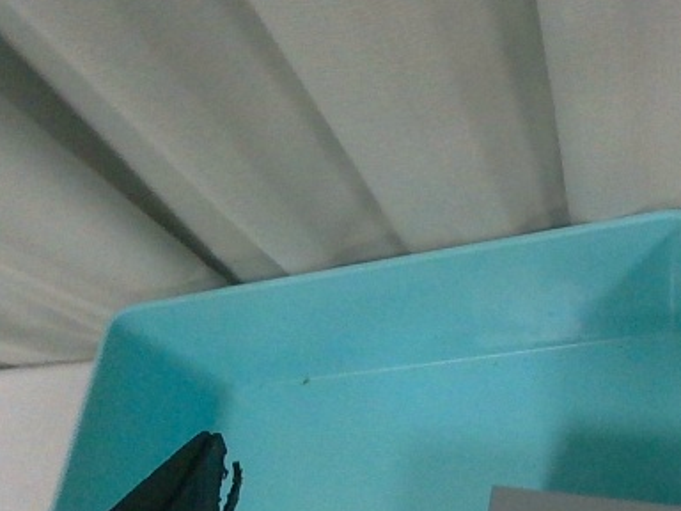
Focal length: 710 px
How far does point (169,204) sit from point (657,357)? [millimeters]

272 millimetres

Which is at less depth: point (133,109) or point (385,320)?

Point (133,109)

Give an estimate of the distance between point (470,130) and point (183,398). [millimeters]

273 millimetres

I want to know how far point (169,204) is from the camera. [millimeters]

383 millimetres

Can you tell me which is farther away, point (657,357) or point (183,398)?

Point (183,398)

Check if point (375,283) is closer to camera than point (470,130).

No

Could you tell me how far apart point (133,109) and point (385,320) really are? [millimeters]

182 millimetres

